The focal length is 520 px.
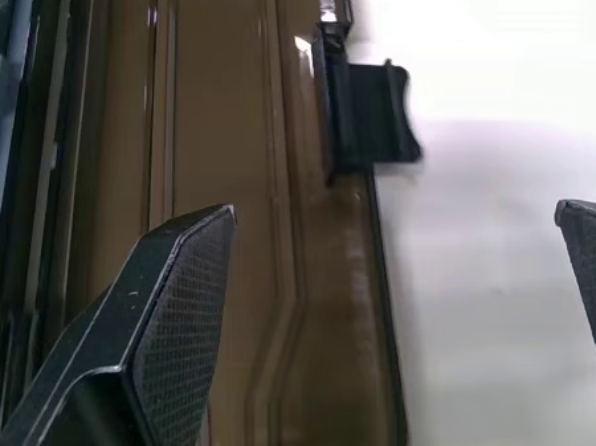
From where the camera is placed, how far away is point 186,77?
0.154 metres

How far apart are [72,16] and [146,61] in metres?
0.024

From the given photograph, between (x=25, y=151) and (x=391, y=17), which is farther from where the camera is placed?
(x=391, y=17)

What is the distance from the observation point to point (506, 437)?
0.124 metres

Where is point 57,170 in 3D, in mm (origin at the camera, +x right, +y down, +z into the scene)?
(-61, -14, 135)

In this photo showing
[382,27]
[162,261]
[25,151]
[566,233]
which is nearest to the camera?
[162,261]

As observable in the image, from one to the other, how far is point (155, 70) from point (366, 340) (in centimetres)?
9.8

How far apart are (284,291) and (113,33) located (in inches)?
3.69

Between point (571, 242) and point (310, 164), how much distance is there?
0.074 m

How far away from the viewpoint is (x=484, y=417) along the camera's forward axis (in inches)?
4.99

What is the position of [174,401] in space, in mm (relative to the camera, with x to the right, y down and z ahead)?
(-16, 23, 70)

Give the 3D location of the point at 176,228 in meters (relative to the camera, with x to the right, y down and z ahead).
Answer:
(-0.019, 0.001, 0.083)

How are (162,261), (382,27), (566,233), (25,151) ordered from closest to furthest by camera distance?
(162,261) < (566,233) < (25,151) < (382,27)

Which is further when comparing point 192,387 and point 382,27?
point 382,27

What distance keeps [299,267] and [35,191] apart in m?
0.068

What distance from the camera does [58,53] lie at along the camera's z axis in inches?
5.63

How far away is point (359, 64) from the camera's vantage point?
16.4 centimetres

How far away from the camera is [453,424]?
126 millimetres

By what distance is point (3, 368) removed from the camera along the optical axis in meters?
0.114

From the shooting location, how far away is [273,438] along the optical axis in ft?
0.400

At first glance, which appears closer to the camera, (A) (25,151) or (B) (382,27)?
(A) (25,151)

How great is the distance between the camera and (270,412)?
0.124m
